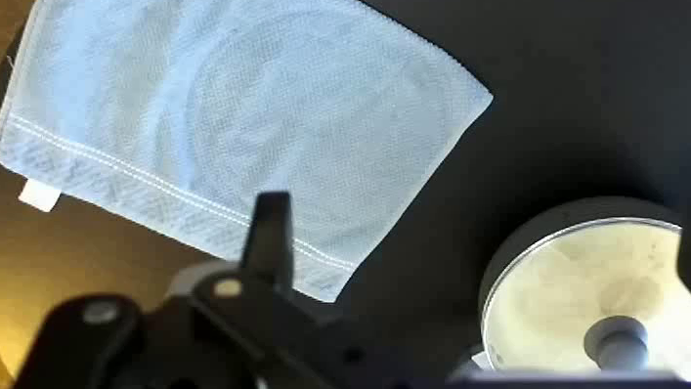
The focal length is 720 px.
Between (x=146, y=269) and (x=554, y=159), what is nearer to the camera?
(x=554, y=159)

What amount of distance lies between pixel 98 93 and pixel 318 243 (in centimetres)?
28.4

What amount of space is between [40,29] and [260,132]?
0.235 m

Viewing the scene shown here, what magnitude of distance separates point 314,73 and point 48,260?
0.396 metres

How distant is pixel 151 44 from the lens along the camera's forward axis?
27.53 inches

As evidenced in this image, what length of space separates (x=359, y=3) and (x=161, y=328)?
590mm

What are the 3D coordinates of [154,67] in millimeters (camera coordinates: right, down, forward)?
(-190, -127, 712)

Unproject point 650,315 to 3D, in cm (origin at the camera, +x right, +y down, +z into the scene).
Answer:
(35.8, 14.1, 84.7)

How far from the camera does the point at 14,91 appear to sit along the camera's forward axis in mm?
724

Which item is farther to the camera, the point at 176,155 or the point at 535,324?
the point at 535,324

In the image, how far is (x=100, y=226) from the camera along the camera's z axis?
0.816 metres

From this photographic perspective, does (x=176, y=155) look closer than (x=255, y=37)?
No

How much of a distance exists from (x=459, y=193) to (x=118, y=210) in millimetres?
373

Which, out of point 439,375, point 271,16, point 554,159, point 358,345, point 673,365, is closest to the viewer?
point 358,345

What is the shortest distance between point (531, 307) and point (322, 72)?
0.375 metres

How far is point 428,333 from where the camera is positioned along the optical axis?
0.877 meters

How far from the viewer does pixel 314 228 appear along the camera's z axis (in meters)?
0.800

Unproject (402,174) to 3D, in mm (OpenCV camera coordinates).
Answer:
(60, -22, 761)

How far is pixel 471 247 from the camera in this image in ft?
2.658

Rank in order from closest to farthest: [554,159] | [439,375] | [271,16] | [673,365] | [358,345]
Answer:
[358,345]
[271,16]
[554,159]
[673,365]
[439,375]

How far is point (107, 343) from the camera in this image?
103 mm

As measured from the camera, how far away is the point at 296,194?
77.9 centimetres

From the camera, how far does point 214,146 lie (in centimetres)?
75.2
